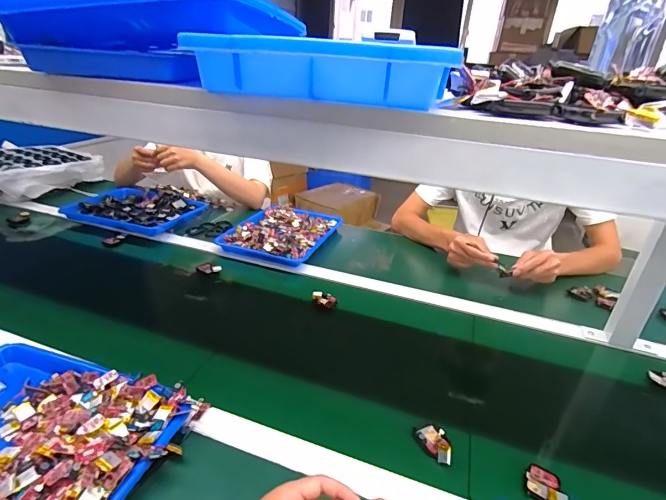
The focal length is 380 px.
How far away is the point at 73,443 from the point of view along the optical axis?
15.87 inches

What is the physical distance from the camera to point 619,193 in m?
0.271

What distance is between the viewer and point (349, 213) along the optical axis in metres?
2.343

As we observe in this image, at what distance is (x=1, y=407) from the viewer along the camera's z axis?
488 millimetres

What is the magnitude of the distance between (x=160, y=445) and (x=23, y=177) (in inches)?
39.58

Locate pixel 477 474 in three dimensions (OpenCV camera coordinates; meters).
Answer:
(0.177, 0.276, 0.469)

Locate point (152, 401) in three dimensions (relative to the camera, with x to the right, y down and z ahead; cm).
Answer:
(-23.0, 19.3, 48.7)

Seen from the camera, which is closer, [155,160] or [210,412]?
[210,412]

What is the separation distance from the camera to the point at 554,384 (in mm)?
1017

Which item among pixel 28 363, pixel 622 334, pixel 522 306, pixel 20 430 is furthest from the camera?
pixel 522 306

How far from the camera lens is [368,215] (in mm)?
2526

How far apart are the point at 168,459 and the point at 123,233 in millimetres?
632

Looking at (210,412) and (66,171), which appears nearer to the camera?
(210,412)

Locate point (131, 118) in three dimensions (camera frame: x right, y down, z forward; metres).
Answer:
(-0.204, -0.134, 0.387)

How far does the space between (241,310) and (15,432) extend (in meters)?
1.044

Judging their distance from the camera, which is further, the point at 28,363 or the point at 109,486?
the point at 28,363

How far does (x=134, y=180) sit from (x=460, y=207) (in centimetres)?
100.6

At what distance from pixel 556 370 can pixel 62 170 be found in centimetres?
151.3

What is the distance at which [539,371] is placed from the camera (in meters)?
1.038

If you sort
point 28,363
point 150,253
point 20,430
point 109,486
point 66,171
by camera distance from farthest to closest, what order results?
point 66,171, point 150,253, point 28,363, point 20,430, point 109,486

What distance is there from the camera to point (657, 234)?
2.018ft

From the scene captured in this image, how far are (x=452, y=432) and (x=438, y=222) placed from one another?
191.2 centimetres

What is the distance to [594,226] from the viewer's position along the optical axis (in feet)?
3.105
